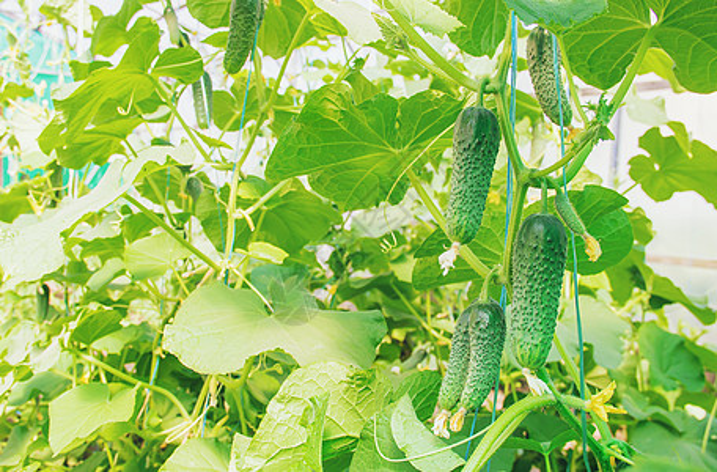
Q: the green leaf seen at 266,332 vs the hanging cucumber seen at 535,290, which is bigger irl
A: the green leaf
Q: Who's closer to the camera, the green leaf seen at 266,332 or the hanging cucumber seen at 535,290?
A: the hanging cucumber
